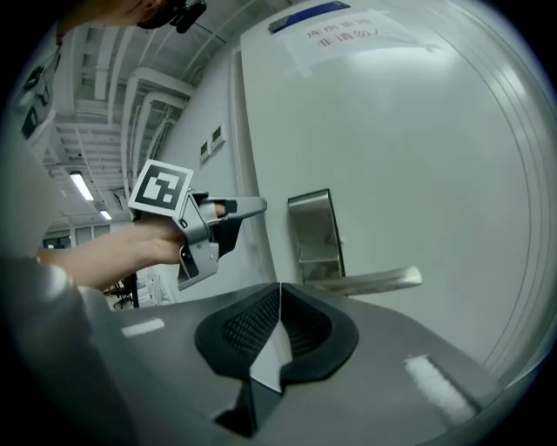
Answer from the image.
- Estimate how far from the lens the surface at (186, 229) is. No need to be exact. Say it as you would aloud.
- fourteen centimetres
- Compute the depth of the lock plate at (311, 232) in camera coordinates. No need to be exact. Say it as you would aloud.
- twenty centimetres
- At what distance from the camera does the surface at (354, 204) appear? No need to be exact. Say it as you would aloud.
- seventeen centimetres
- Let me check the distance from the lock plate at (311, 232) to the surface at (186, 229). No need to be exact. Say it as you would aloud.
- seventeen centimetres
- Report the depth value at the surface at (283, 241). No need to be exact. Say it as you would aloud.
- twenty-four centimetres
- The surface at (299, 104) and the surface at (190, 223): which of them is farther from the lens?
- the surface at (299, 104)
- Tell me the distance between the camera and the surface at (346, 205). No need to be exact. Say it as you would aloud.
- eighteen centimetres
